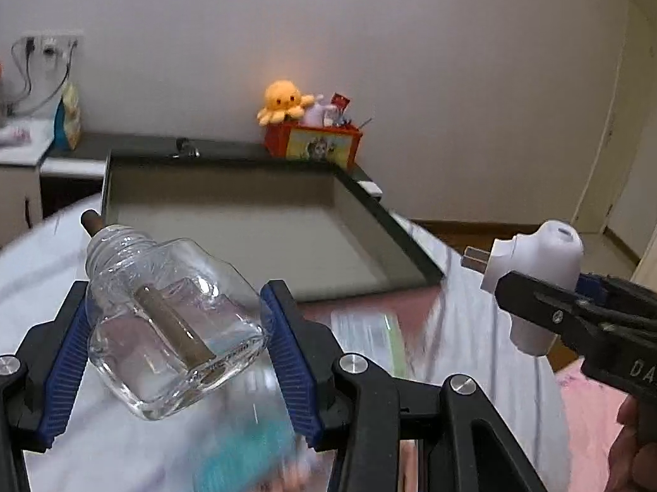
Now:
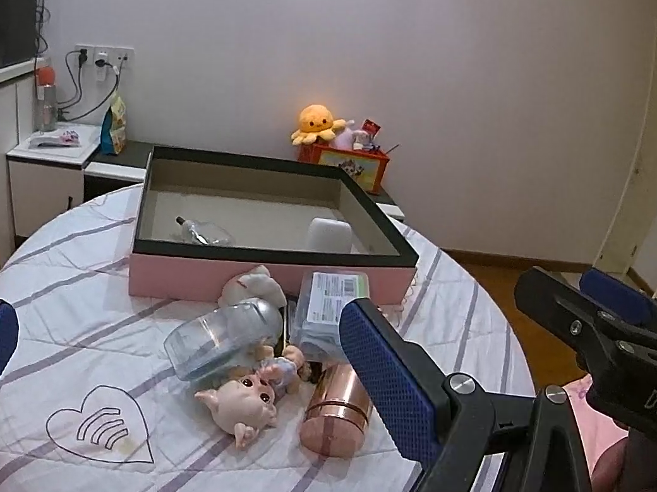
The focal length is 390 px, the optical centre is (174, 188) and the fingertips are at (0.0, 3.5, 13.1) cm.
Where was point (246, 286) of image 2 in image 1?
[249, 348]
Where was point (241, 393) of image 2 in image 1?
out of view
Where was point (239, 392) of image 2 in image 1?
out of view
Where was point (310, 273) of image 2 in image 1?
[326, 314]
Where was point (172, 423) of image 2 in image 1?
out of view
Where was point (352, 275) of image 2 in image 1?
[379, 319]
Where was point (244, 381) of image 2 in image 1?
[261, 487]
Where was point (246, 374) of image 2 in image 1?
[262, 476]
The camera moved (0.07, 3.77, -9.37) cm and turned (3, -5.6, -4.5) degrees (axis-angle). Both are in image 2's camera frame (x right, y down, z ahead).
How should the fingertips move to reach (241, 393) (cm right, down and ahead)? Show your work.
In image 1: out of view, so can't triangulate
Depth by eye ≈ 21.7 cm
Right of the camera ≈ 4.2 cm
Down from the camera ≈ 12.8 cm
Offset = (right, down, depth) - fingertips = (4.2, 12.8, 21.7) - (0.0, 3.5, 13.1) = (4.2, 9.3, 8.6) cm
Would the fingertips close on that exact spot? no
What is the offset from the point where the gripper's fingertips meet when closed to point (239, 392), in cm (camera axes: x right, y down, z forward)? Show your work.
In image 1: out of view, so can't triangulate
Depth by eye ≈ 21.7 cm
Right of the camera ≈ 4.0 cm
Down from the camera ≈ 12.7 cm
Offset = (right, down, depth) - fingertips = (4.0, 12.7, 21.7) - (0.0, 3.5, 13.1) = (4.0, 9.2, 8.6) cm
Would the fingertips close on that exact spot? no
